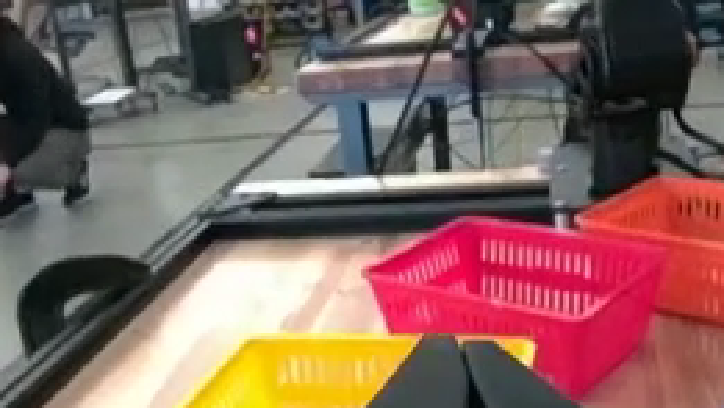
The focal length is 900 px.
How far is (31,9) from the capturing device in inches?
173.79

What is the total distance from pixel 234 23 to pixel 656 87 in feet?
12.982

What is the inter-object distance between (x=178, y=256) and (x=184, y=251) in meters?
0.012

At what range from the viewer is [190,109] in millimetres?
4760

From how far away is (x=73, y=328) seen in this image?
0.607 metres

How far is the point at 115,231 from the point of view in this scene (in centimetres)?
345.9

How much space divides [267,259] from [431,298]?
268 millimetres

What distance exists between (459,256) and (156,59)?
4378mm

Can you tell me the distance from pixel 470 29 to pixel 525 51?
0.377ft

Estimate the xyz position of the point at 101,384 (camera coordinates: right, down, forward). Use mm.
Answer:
(-163, 113, 561)

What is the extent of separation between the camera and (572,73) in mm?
744

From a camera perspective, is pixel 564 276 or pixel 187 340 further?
pixel 187 340

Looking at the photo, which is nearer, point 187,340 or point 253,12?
point 187,340

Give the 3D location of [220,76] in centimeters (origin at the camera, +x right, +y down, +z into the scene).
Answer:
(-70.0, -62.8, 451.0)

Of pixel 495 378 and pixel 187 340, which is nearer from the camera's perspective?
pixel 495 378

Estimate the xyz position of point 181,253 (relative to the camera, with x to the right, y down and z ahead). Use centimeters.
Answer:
(-14.9, 4.2, 74.8)

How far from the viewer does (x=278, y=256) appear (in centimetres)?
75.0

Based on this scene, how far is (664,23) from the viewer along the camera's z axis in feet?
2.219

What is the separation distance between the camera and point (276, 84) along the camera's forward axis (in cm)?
462.3

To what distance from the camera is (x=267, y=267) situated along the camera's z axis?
72.4 centimetres

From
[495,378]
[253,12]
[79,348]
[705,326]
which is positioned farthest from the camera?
[253,12]

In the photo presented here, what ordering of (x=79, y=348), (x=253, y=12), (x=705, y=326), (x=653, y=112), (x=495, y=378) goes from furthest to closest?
(x=253, y=12) → (x=653, y=112) → (x=79, y=348) → (x=705, y=326) → (x=495, y=378)

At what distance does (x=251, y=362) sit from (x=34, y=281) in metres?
0.255
